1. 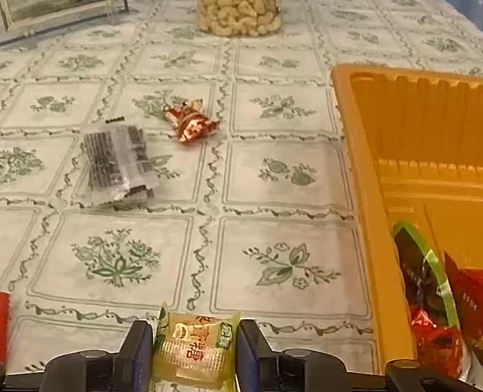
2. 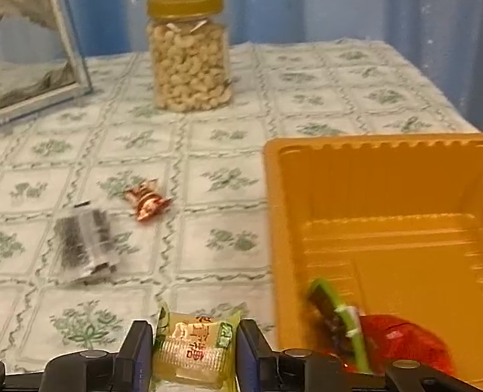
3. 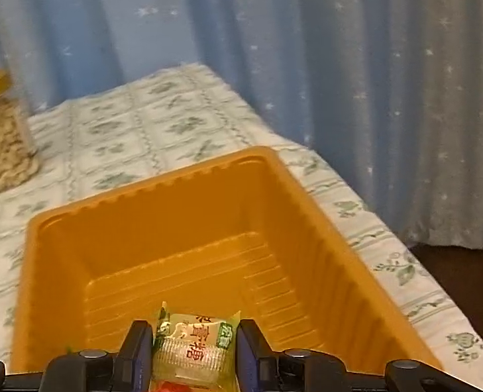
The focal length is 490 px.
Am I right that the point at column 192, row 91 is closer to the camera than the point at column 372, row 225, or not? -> no
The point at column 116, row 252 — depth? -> approx. 15.9in
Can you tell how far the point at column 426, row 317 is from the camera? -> approx. 12.3in
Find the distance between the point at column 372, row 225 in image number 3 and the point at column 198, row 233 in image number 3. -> approx. 5.7in
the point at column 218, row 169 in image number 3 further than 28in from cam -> no
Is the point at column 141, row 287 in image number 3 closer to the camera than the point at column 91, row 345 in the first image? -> no
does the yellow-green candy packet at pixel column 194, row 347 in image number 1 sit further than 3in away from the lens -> yes
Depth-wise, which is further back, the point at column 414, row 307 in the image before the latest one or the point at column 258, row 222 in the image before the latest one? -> the point at column 258, row 222 in the image before the latest one
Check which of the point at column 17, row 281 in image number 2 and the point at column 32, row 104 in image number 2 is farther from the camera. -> the point at column 32, row 104 in image number 2
